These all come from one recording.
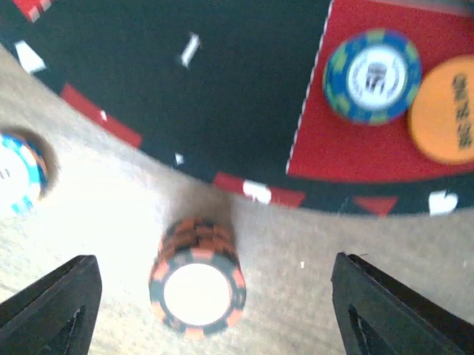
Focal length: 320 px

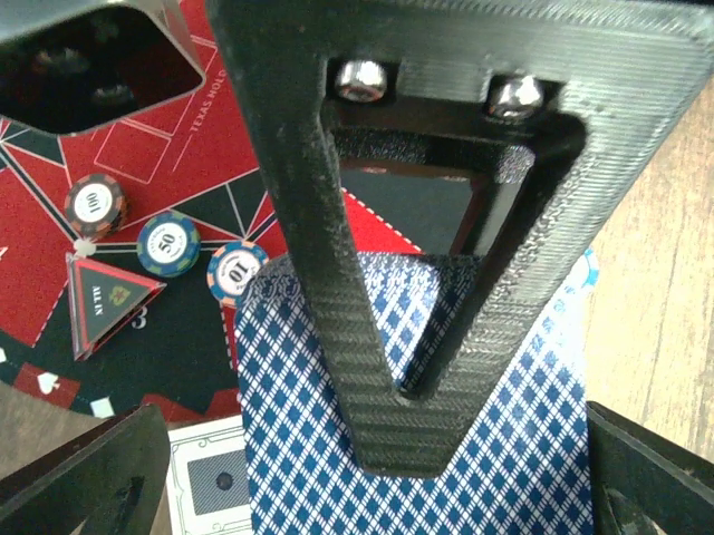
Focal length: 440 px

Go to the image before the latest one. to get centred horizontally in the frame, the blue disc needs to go left.
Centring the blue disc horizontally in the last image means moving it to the right.
